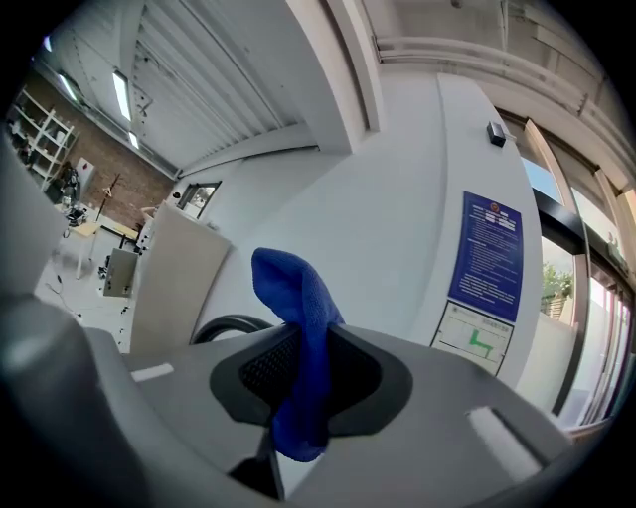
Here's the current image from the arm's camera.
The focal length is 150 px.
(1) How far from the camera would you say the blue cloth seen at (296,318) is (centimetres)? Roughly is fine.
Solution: around 10 cm
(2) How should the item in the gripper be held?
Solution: Pinch it firmly so it doesn't slip.
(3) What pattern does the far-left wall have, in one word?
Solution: Brick
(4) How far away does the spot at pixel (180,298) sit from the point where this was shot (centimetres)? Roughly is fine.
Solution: around 72 cm
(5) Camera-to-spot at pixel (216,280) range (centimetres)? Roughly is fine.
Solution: around 91 cm
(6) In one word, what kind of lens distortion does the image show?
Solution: Fisheye
